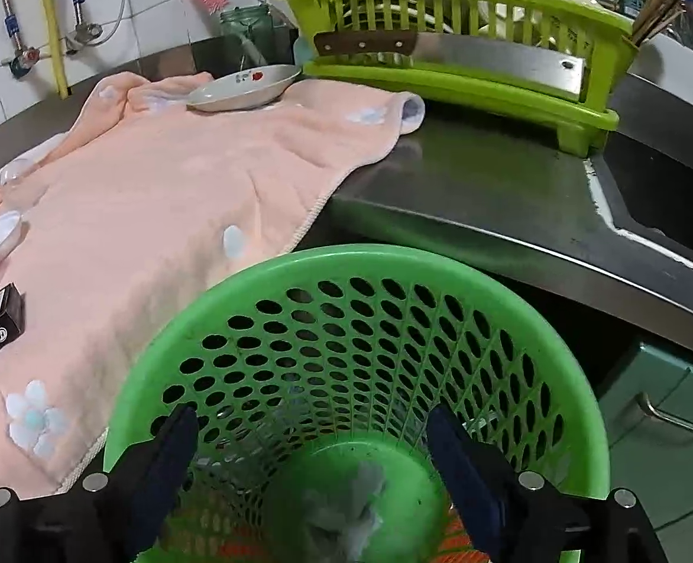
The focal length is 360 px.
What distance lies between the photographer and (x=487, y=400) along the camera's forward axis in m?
0.252

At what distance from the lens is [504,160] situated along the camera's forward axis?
1.043 ft

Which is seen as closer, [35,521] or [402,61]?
[35,521]

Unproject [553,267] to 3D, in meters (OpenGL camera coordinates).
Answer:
(0.139, 0.012, -0.216)

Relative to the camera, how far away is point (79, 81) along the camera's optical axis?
48.0 cm

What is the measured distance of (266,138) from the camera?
0.328 meters

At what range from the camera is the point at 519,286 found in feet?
0.786

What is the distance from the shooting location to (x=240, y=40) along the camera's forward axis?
549 mm

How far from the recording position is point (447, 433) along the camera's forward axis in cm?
9.9

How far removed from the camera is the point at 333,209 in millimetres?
270

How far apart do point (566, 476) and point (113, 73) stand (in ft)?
2.838

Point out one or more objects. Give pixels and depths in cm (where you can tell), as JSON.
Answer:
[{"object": "plate", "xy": [245, 86]}, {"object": "green mesh basket", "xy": [357, 260]}, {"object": "lime dish rack", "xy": [457, 6]}, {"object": "crumpled grey tissue", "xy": [352, 527]}, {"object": "cleaver", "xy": [457, 54], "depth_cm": 32.1}]

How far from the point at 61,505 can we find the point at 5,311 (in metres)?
0.175

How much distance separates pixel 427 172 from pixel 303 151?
10.6 centimetres

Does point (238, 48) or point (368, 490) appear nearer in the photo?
point (368, 490)

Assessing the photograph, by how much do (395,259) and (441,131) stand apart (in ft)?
0.667

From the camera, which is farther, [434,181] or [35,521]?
[434,181]

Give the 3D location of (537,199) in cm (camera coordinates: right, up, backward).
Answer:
(15.6, 6.9, -26.3)
